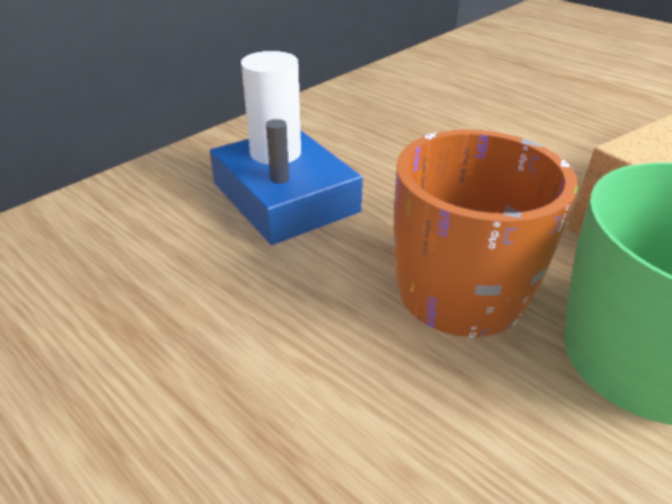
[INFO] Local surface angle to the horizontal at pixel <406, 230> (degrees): 88
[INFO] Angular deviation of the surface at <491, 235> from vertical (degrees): 0
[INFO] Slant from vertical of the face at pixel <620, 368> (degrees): 9
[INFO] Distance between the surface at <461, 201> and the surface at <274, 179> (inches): 4
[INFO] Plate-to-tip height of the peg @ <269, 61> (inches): 2
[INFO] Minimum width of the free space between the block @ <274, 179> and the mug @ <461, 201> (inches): 2
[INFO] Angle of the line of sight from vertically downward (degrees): 51
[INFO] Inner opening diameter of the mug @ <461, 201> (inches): 3
